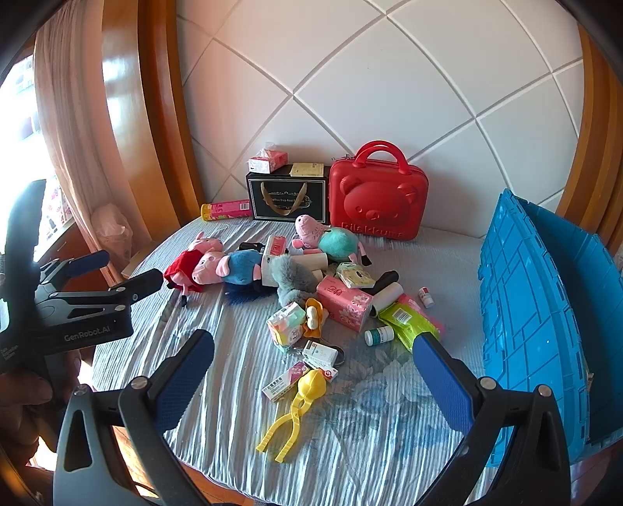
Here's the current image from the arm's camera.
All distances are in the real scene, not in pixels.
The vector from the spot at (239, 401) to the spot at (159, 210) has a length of 98 centimetres.
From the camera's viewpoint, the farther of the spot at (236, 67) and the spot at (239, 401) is the spot at (236, 67).
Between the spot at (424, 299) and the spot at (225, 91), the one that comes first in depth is the spot at (424, 299).
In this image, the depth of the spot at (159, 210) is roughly 98 centimetres.
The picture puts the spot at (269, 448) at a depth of 34 centimetres.
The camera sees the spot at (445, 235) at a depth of 79 centimetres.
